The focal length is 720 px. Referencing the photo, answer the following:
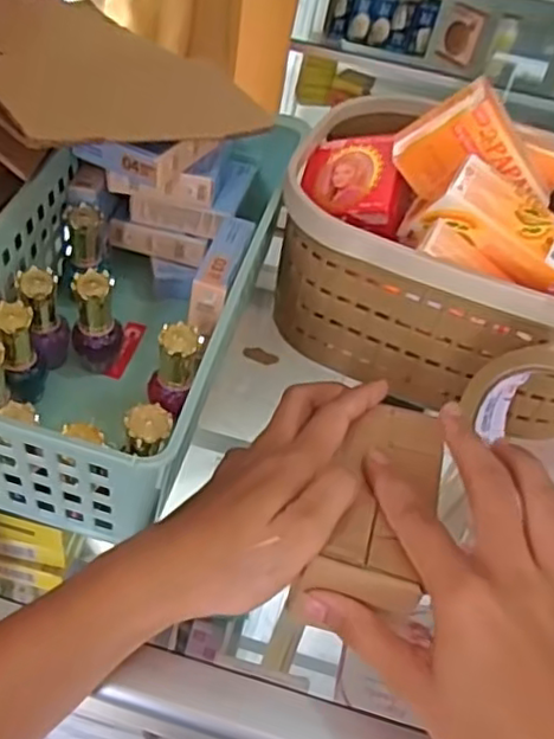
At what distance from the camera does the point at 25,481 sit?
31.8cm

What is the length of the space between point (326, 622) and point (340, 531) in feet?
0.13

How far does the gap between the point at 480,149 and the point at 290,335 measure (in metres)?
0.14

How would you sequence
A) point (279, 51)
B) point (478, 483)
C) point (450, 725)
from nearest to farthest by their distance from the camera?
point (450, 725)
point (478, 483)
point (279, 51)

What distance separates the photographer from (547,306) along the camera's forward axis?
1.203ft

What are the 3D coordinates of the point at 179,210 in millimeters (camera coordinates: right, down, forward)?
(-62, -92, 454)

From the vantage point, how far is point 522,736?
25.7 centimetres

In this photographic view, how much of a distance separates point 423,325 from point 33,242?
22.2 cm

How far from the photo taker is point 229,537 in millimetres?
279

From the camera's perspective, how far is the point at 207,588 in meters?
0.28

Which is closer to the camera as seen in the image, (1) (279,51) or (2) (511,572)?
(2) (511,572)

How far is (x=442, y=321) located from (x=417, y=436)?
0.252 feet

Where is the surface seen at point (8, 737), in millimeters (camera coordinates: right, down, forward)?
(-107, 148, 257)

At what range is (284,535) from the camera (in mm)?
281

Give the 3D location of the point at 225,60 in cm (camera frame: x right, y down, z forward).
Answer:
(-8.9, -45.2, 118.1)

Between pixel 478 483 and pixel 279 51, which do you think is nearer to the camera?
pixel 478 483

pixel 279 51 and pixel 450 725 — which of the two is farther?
pixel 279 51

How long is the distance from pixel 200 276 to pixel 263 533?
168 millimetres

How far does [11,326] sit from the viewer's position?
1.173 feet

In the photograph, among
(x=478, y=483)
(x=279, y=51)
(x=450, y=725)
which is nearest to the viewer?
(x=450, y=725)

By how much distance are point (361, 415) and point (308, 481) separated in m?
0.06

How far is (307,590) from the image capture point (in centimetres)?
31.0

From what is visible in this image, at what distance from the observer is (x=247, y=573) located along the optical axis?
277 mm
